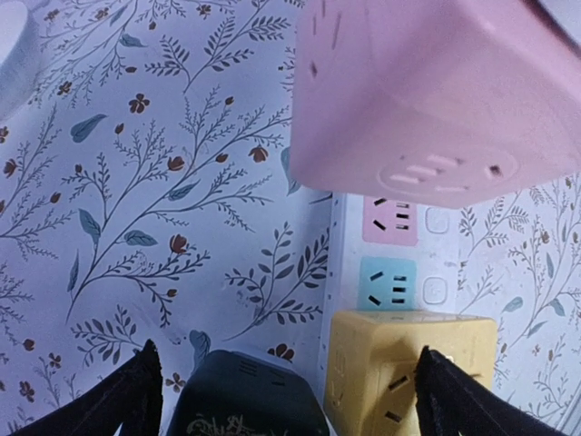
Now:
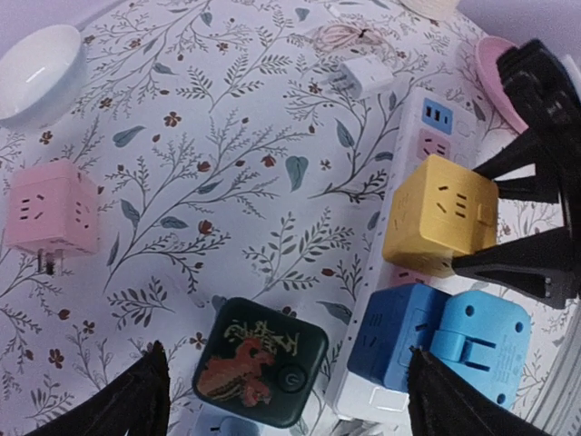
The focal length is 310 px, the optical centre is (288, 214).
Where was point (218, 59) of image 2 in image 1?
[198, 25]
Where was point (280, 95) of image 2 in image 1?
[275, 67]
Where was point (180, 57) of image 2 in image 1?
[152, 26]
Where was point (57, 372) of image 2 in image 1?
[30, 406]
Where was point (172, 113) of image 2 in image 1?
[139, 96]
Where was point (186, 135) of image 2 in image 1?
[155, 123]
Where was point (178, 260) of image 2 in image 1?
[147, 286]
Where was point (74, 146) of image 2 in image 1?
[30, 144]
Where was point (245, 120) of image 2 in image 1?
[229, 100]
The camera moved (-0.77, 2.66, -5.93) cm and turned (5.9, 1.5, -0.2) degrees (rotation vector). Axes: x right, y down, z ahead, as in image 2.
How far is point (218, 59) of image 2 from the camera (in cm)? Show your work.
In image 1: (198, 25)
Lens distortion: too large to triangulate
Estimated depth ≈ 29.4 cm
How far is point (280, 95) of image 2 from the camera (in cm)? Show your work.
In image 1: (275, 67)
Lens distortion: too large to triangulate
Estimated depth ≈ 28.7 cm
